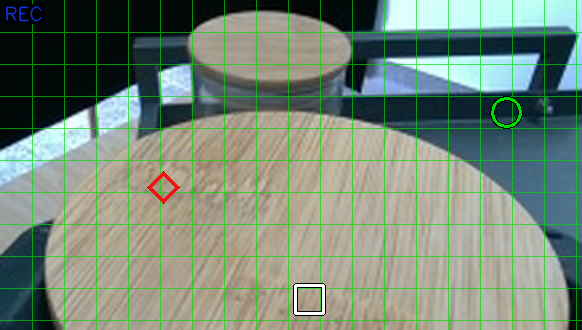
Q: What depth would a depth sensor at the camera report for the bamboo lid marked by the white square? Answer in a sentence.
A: The distance from the camera to the bamboo lid marked by the white square is 6.7 cm.
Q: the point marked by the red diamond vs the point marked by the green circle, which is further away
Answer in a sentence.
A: Between the point marked by the green circle and the point marked by the red diamond, the one that lies farther from the camera is the point marked by the green circle.
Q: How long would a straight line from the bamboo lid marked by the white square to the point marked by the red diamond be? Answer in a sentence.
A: distance from the bamboo lid marked by the white square to the point marked by the red diamond is roughly 2.8 cm
